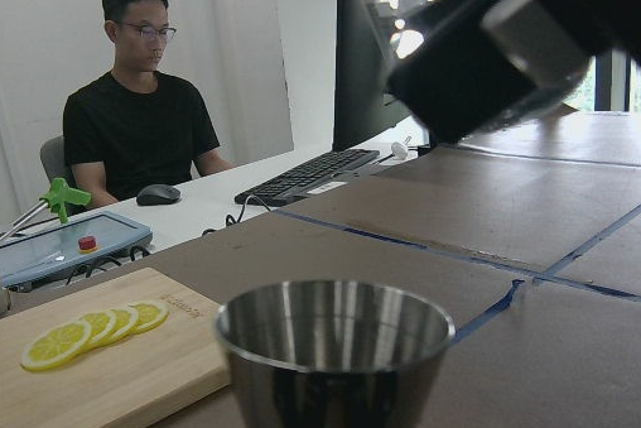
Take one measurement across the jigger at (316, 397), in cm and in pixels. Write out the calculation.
Actual size ≈ 3.7 cm
Endpoints: (236, 397), (427, 397)
Size in pixels = 427 - 236 = 191 px
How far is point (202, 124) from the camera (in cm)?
195.3
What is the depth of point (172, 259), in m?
0.703
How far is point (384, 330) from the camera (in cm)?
13.8
